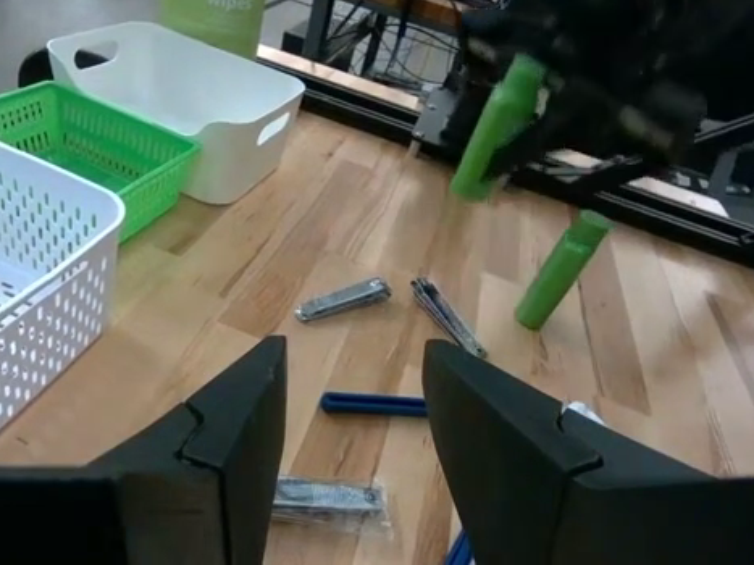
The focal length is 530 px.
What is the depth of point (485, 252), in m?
0.48
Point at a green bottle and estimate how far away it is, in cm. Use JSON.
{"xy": [567, 260], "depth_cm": 37.5}
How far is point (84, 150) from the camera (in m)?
0.45
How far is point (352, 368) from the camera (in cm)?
34.1
